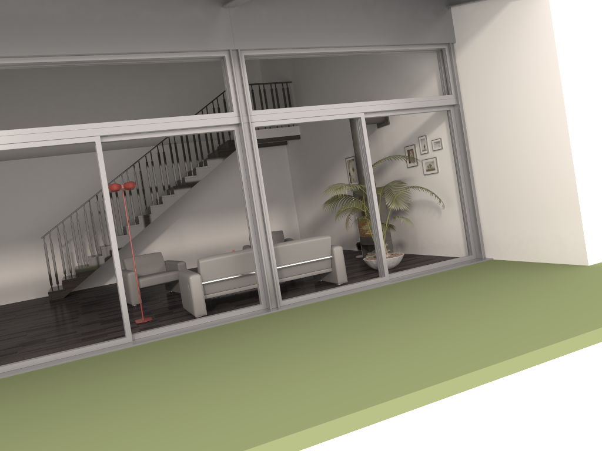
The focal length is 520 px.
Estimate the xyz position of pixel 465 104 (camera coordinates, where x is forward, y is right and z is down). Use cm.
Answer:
(728, 230, -141)

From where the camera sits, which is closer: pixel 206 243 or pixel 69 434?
pixel 69 434

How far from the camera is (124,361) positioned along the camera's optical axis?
15.9ft

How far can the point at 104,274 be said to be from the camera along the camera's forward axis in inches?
461

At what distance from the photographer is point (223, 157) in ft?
39.0

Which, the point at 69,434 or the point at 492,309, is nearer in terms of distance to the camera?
the point at 69,434

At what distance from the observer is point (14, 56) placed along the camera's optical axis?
517 cm

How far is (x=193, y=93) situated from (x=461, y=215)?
853 cm

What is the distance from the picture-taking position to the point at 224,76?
619 centimetres

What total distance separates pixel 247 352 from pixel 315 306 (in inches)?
62.3

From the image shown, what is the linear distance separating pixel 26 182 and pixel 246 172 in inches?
288

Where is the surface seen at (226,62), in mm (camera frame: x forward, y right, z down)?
(6041, -869, -1658)

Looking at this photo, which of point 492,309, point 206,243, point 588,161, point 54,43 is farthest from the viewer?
point 206,243

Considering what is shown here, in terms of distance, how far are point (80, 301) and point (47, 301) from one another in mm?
1249

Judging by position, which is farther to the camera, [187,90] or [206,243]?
[187,90]

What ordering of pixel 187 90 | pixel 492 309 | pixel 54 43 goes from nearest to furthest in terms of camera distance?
pixel 492 309
pixel 54 43
pixel 187 90

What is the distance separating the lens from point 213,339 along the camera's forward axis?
5.13 meters

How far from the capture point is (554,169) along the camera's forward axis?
20.0 feet

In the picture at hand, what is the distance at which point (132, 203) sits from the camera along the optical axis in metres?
11.1

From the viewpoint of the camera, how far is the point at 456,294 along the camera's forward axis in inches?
215

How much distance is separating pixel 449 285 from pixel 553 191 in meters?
1.70

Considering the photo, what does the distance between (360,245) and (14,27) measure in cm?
651

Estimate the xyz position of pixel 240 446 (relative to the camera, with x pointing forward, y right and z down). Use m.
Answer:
(2.75, -0.32, 1.27)
